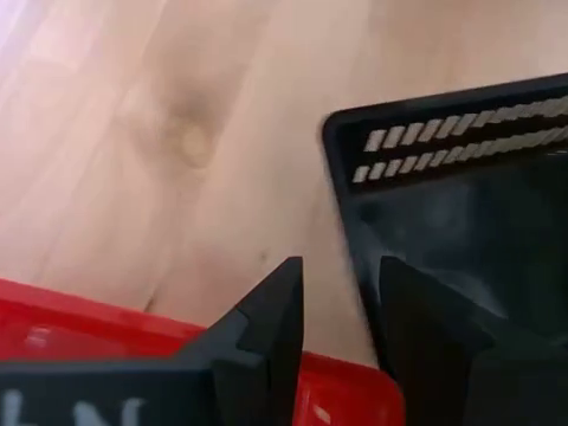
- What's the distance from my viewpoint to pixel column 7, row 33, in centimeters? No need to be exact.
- about 18 cm
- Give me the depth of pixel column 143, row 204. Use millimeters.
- about 163 mm
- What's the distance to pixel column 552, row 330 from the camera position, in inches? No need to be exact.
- about 6 in
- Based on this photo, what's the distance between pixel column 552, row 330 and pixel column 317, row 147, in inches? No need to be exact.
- about 5 in
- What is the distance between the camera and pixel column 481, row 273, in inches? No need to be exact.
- about 6 in
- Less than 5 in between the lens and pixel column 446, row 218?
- no
